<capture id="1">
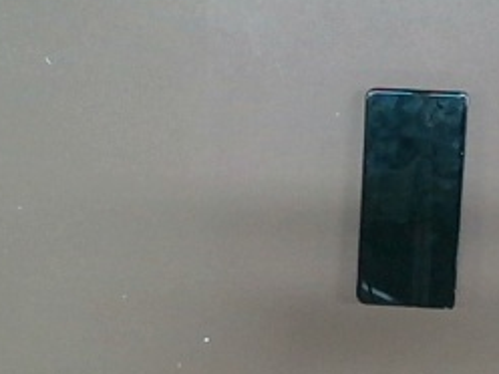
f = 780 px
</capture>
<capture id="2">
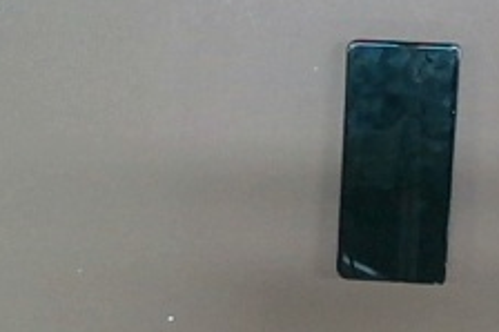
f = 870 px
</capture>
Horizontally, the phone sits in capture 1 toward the right.
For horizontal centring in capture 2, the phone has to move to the left.
